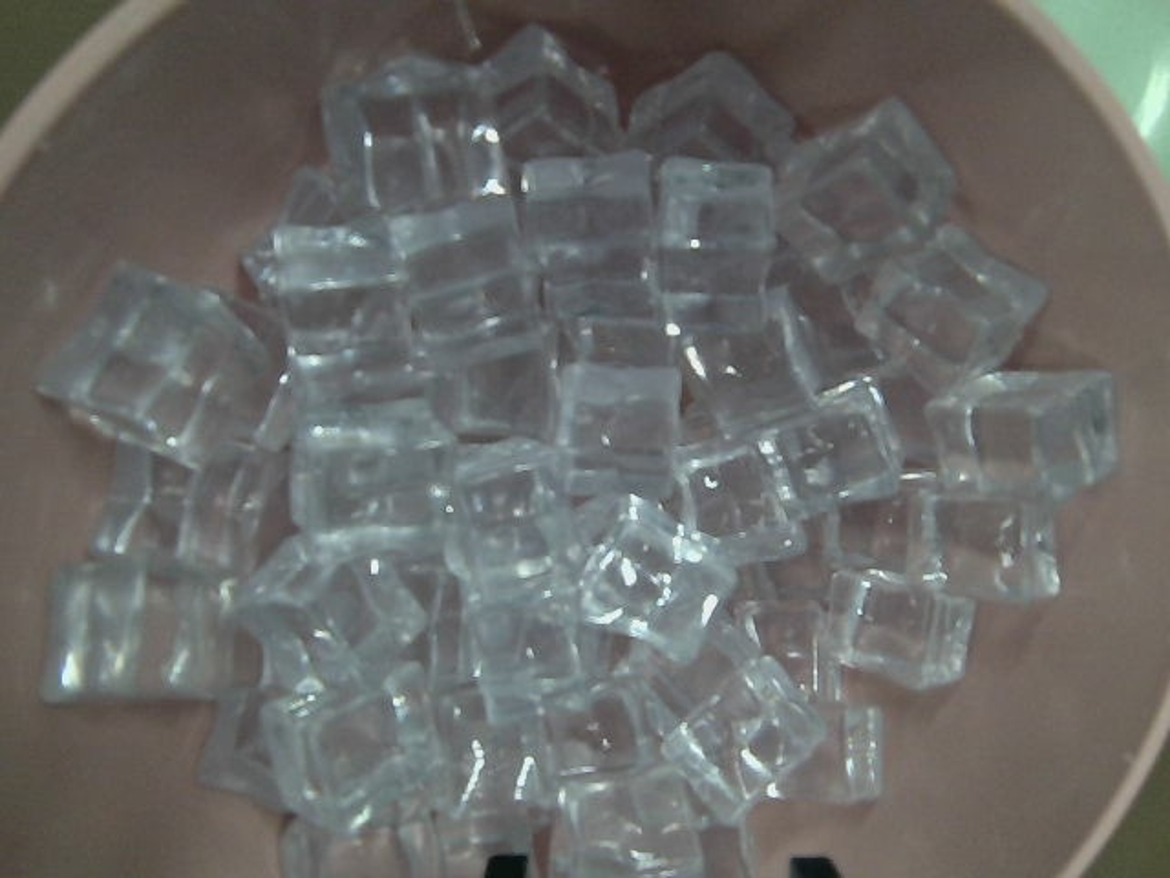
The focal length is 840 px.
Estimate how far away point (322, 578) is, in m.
0.146
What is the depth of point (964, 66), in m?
0.129
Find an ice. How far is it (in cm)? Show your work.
Location: (1026, 434)
Endpoints: (1022, 372), (1022, 494)
Apparent span = 494 - 372 = 122 px
Real span ≈ 2.3 cm
Distance from the camera = focal length · real span / apparent span = 840 · 2.3 / 122 = 15.8 cm
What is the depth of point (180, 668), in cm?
13.8
